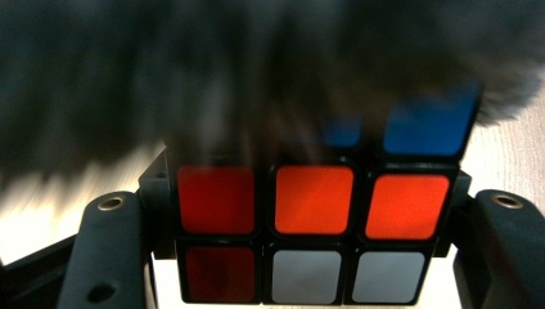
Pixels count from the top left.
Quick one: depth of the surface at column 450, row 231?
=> 7.5 cm
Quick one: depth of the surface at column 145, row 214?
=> 7.2 cm
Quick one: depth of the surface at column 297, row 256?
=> 7.2 cm
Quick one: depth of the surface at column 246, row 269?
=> 7.5 cm
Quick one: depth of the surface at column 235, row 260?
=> 7.4 cm
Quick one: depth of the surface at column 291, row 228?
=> 7.0 cm
